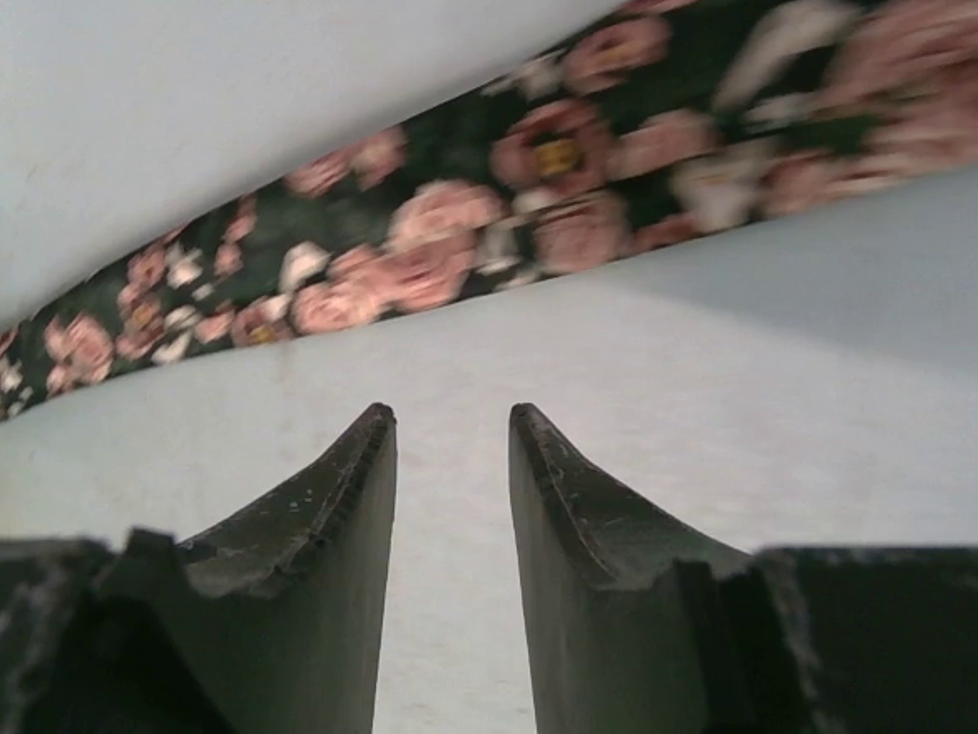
Input: If I slice the image with a vertical cut through the gripper, which piece, left or right, would contain the black rose-printed fabric necktie near (843,61)?
1) right
2) left
Output: 1)
Input: After flipping this image so top swaps with bottom, is the black rose-printed fabric necktie near (843,61) on the left or right?
1) left
2) right
Output: 2)
